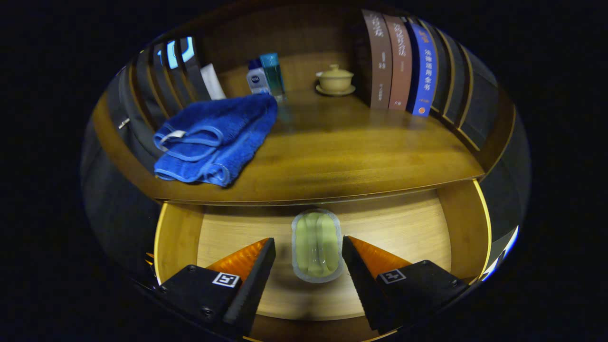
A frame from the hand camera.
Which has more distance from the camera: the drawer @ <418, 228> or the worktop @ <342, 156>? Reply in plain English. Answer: Of the pair the worktop @ <342, 156> and the drawer @ <418, 228>, the one farther out is the drawer.
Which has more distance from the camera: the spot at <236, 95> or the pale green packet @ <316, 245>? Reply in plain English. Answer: Of the pair the pale green packet @ <316, 245> and the spot at <236, 95>, the one farther out is the spot at <236, 95>.
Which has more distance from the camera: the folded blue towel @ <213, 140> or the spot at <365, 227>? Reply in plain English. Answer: Of the pair the spot at <365, 227> and the folded blue towel @ <213, 140>, the one farther out is the spot at <365, 227>.
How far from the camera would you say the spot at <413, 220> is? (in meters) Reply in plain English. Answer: The estimated depth of the spot at <413, 220> from the camera is 0.214 meters.
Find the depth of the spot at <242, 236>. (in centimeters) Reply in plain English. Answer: The spot at <242, 236> has a depth from the camera of 23.8 centimeters.
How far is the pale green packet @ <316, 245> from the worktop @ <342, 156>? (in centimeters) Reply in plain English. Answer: From the pale green packet @ <316, 245> to the worktop @ <342, 156> it is 14.8 centimeters.
